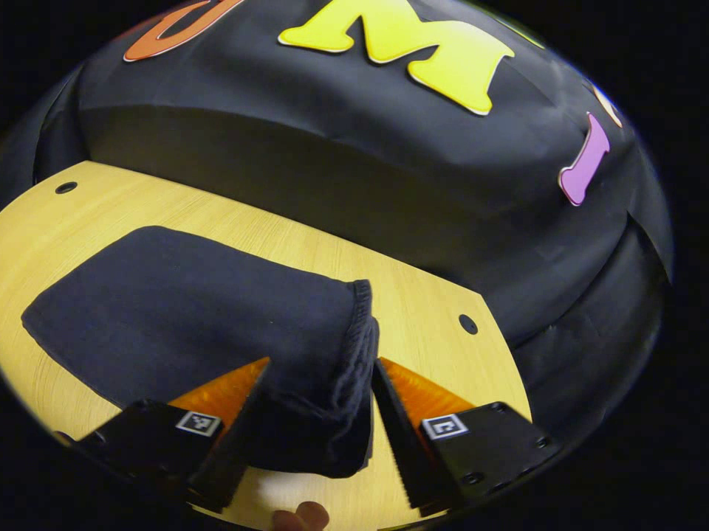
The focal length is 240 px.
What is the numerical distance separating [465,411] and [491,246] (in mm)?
464

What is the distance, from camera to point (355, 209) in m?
0.39

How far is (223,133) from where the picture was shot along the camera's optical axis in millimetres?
272

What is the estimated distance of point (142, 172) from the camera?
0.984 feet

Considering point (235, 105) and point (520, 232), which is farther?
point (520, 232)

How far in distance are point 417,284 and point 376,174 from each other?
9.66 inches

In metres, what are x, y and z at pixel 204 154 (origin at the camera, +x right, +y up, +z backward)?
(-0.244, 0.216, -0.296)

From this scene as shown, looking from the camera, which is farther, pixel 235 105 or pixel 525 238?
pixel 525 238

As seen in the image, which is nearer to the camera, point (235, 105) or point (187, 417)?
point (187, 417)

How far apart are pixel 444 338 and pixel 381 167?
331mm

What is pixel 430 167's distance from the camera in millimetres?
326

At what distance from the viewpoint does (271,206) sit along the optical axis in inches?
15.26

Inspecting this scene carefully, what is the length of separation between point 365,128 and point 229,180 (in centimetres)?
24.4

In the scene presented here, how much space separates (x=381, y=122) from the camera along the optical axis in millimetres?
278

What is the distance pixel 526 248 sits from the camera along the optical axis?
0.45 meters

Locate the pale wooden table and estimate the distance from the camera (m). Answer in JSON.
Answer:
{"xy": [423, 310], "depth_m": 0.396}

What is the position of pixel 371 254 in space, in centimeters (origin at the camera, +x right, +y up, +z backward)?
(3.4, 2.5, -45.5)

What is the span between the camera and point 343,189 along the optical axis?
0.36 m
